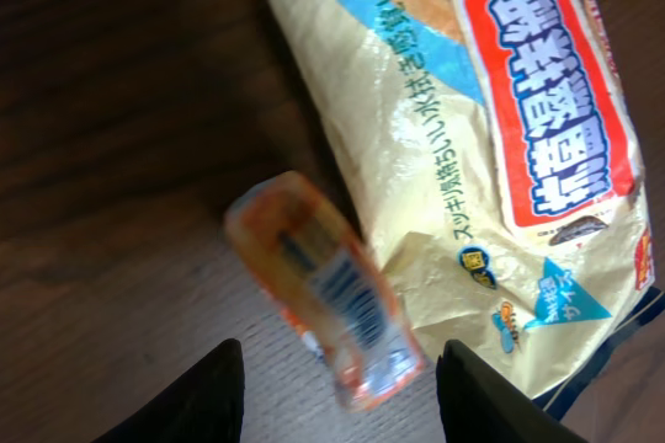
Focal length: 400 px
Operator: Along the approach axis, how far is the packet at x=294, y=241 ahead of the jaws, in m? Use a full sentence.
Robot: Measured along the approach axis, the fingertips are short of the packet at x=294, y=241 by 0.025m.
Operator: To center the packet at x=294, y=241 on the gripper's axis, what sideways and vertical motion is required, in m? Use a full sentence.
Robot: The alignment correction needed for the packet at x=294, y=241 in the tool frame is 0.011m to the left and 0.019m up.
